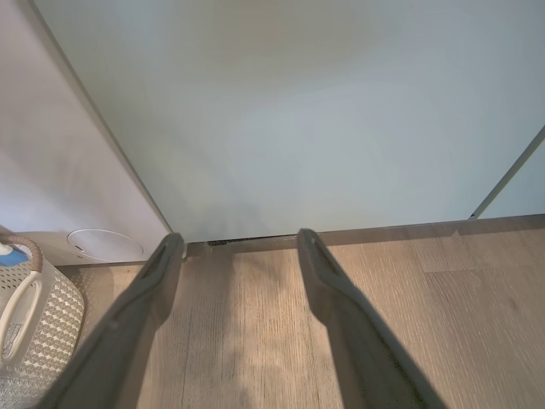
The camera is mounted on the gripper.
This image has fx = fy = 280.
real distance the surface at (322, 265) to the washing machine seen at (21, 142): 30.2 cm.
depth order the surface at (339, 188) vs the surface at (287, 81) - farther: The surface at (339, 188).
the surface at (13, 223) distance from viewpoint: 33.4 cm.
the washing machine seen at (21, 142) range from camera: 23.3 cm.
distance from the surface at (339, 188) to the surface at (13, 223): 43.2 cm.
